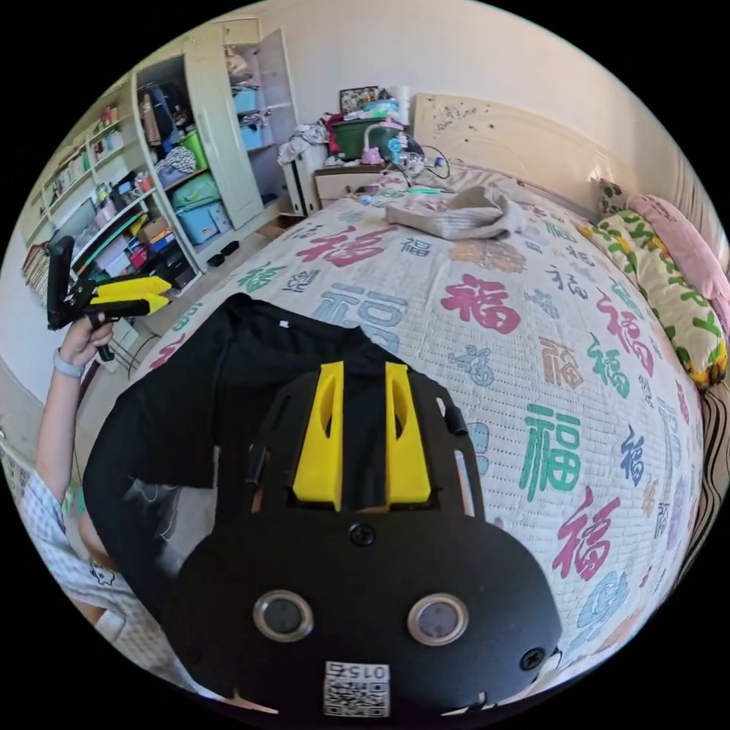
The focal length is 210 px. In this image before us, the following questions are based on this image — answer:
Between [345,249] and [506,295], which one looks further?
[345,249]

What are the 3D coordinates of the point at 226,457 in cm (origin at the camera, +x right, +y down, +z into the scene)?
(-18.3, 12.0, 24.2)

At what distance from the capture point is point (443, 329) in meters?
0.324

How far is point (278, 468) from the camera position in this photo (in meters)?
0.064

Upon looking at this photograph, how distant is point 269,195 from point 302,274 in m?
2.920

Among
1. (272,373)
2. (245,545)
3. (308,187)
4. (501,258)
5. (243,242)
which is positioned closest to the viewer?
(245,545)

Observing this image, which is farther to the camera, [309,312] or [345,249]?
[345,249]

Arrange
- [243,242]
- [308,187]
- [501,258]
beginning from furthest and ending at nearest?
[243,242] → [308,187] → [501,258]

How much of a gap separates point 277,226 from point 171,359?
6.203 feet

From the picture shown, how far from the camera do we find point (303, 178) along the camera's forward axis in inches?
54.71

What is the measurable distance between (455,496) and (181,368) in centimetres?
46.2

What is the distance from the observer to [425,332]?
326 millimetres

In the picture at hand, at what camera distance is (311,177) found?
4.469 ft

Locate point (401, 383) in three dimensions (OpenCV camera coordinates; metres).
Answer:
(0.019, 0.007, 0.100)

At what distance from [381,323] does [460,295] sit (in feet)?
0.547

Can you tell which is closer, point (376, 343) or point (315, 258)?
point (376, 343)

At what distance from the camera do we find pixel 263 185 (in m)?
2.011

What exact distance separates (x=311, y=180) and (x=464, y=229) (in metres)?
1.703

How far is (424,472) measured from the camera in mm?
63

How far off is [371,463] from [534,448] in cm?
20.8

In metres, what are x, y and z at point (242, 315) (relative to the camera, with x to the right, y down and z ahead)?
(-0.228, -0.100, 0.364)

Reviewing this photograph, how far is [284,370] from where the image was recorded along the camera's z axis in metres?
0.297

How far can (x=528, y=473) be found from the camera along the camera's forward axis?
19.4cm
